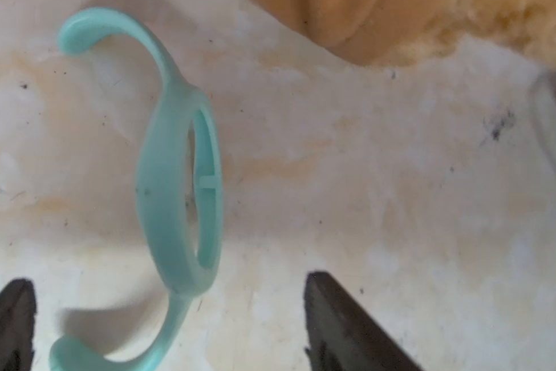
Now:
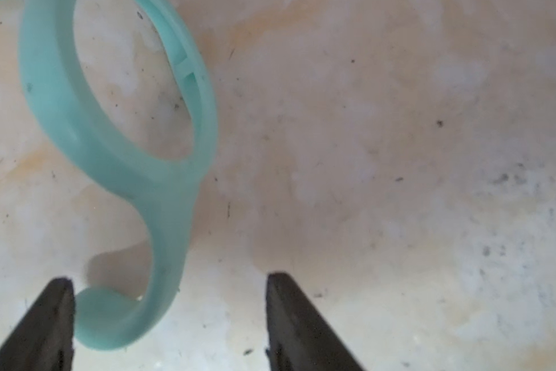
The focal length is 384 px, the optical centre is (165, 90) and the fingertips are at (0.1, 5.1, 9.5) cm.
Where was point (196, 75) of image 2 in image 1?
[216, 192]
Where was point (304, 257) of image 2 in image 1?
[243, 362]
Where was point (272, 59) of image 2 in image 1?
[267, 197]
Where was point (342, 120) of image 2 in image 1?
[300, 264]
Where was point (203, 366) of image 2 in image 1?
out of view
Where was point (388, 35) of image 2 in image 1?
[348, 213]
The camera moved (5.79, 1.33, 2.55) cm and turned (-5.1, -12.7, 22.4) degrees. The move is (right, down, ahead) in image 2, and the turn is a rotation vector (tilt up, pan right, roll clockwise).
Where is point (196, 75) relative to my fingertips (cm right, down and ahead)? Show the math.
In image 1: (216, 192)
Lens distortion: small
With the camera's turn undone = (216, 192) rotated by (5.1, 12.7, -22.4) degrees = (334, 117)
Shift in x = 334 - 196 = 138 px
Pixels from centre = 334 - 165 = 169 px
Depth = (focal length · move right - pixels from centre · move ahead) / shift = (384 · 5.79 - 169 · 2.55) / 138 = (2223.36 - 430.95) / 138 = 1792.41 / 138 = 13.0 cm
Right of the camera = (x - centre x) · depth / focal length = (196 - 165) · 13.0 / 384 = 1.0 cm
Down from the camera = (y - centre y) · depth / focal length = (75 - 90) · 13.0 / 384 = -0.5 cm
Offset = (right, down, depth) - fingertips = (1.0, -0.5, 13.0) - (0.1, 5.1, 9.5) = (0.9, -5.6, 3.5) cm
If I closed now, would that point be between the fingertips? no
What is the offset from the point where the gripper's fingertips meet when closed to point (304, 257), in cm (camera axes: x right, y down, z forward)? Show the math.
In image 1: (243, 362)
Lens distortion: small, but non-square pixels can throw off triangulation
Estimated depth ≈ 13.3 cm
Right of the camera ≈ 4.8 cm
Down from the camera ≈ 5.4 cm
Offset = (right, down, depth) - fingertips = (4.8, 5.4, 13.3) - (0.1, 5.1, 9.5) = (4.7, 0.3, 3.8) cm
If I closed now, would that point be between the fingertips? no
